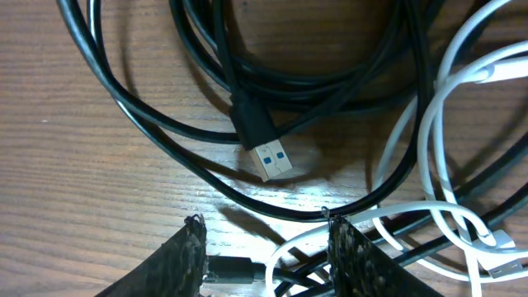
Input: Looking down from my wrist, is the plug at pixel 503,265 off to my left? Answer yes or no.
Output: No.
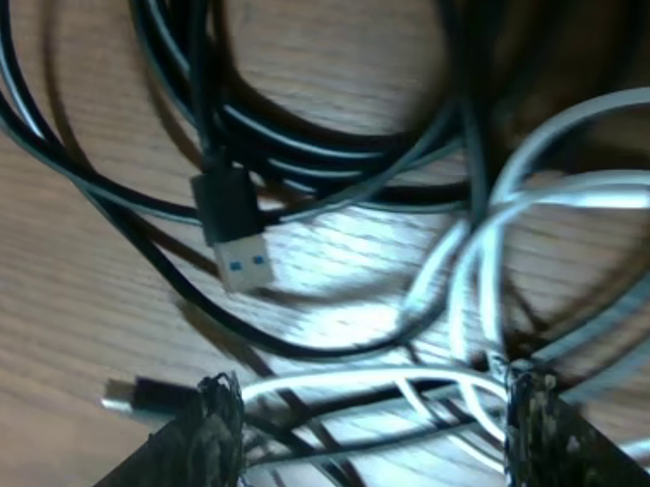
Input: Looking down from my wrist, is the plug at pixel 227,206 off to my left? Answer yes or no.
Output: Yes.
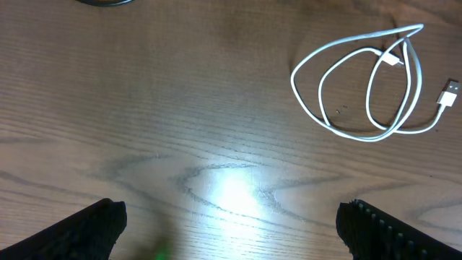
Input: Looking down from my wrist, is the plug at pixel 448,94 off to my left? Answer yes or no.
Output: No.
